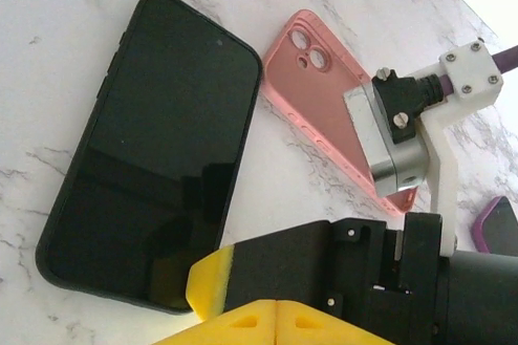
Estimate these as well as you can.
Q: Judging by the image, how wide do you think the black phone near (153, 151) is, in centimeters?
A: 7
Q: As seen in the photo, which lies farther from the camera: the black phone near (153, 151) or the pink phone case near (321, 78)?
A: pink phone case
